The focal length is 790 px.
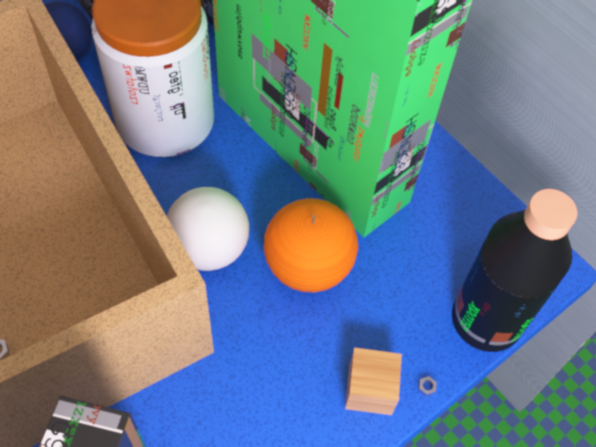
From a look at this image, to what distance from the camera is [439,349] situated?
2.046 feet

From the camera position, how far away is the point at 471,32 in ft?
3.057

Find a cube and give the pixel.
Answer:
(373, 381)

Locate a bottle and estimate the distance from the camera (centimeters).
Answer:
(515,272), 52.2 centimeters

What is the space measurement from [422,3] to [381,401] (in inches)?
11.17

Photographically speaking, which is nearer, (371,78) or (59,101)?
(371,78)

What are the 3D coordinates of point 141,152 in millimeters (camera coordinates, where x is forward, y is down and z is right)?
(700, -63, -138)

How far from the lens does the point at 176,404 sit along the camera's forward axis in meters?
0.592

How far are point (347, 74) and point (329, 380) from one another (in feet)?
0.763

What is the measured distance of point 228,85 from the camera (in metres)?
0.713

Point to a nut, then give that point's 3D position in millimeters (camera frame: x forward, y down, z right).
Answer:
[430,383], at (605, 123, 102)

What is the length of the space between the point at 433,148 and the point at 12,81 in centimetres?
37.6

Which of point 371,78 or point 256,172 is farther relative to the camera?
point 256,172

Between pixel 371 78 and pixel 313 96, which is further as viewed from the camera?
pixel 313 96

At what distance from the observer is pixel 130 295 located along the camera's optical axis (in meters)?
0.633

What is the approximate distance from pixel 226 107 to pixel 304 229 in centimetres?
19.6

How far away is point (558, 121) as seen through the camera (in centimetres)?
89.2

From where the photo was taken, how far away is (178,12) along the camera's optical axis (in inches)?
23.75

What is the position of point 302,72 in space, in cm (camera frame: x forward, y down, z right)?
(59.3, -11.4, 0.3)

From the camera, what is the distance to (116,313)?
19.62 inches
